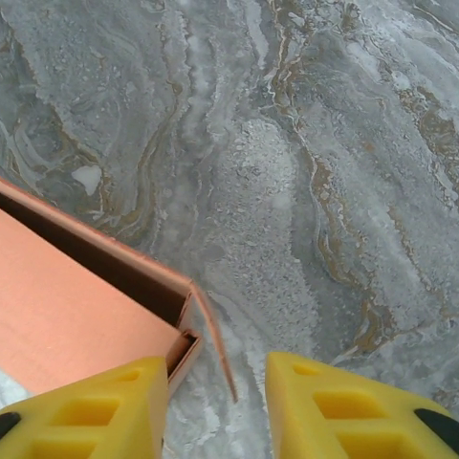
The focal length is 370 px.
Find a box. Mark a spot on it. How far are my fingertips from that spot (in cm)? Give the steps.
Where the fingertips would meet: pixel (216, 371), depth ≈ 9.3 cm
Box: pixel (53, 298), depth ≈ 11.4 cm
Forward = object depth - fingertip depth = 11.4 - 9.3 = 2.1 cm
Right of the fingertips ≈ -5.0 cm
Down from the fingertips ≈ -1.4 cm
Distance = √(forward² + right² + down²) = √(2.1² + (-5.0)² + (-1.4)²) = 5.6 cm
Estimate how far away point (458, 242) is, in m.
0.23
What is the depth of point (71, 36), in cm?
28.7
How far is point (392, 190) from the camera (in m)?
0.24
